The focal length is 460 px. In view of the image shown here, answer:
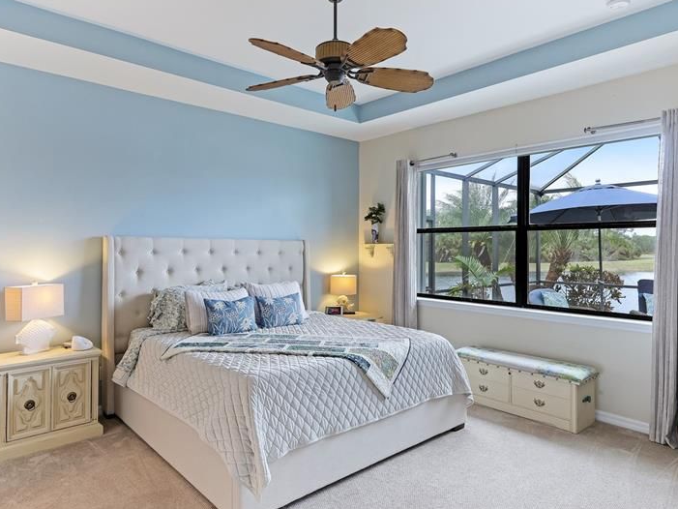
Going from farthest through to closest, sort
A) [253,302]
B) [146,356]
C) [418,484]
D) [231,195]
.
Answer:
[231,195] > [253,302] > [146,356] > [418,484]

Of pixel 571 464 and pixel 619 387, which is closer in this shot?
pixel 571 464

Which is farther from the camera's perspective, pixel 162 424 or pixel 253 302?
pixel 253 302

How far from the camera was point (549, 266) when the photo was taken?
411 centimetres

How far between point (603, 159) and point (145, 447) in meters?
4.05

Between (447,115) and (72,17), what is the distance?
10.5 ft

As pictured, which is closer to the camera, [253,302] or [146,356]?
[146,356]

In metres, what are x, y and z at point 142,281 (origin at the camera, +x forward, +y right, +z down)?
(3.75, -1.61, 0.22)

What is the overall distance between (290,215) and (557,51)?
2830 mm

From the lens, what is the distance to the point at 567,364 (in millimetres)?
3705

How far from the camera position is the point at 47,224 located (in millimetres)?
3394

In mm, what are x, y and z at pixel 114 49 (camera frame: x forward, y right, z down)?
(3154, -1545, -1406)

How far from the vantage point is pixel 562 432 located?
11.2ft

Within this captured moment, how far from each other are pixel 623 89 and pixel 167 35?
11.0 feet

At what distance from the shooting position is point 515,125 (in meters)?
4.15

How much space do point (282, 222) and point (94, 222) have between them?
1.84 meters

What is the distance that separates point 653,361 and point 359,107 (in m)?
3.40

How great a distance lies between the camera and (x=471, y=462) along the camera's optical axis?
9.58 feet

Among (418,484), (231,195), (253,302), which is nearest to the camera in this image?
(418,484)

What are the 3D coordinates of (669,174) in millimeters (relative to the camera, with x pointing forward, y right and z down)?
(3188, 2249, -543)

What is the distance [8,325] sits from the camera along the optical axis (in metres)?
3.24

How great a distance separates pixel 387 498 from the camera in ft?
8.17

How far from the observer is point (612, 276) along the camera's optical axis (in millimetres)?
3734
